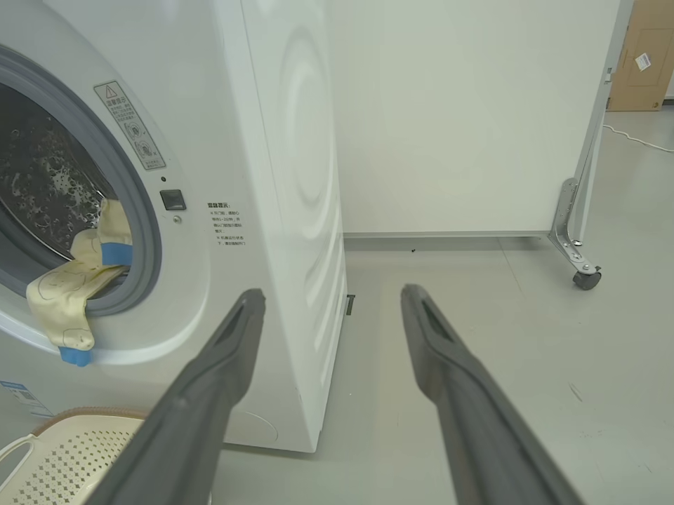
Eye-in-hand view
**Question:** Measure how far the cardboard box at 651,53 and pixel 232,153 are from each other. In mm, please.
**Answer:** 2690 millimeters

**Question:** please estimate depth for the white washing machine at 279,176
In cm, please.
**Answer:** 37.7 centimeters

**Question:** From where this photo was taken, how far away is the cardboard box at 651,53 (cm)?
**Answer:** 188.8 centimeters

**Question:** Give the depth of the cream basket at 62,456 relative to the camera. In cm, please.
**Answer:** 54.2 centimeters

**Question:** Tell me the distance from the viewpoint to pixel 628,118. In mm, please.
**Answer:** 2042 millimeters

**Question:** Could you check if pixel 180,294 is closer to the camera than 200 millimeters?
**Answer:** Nope

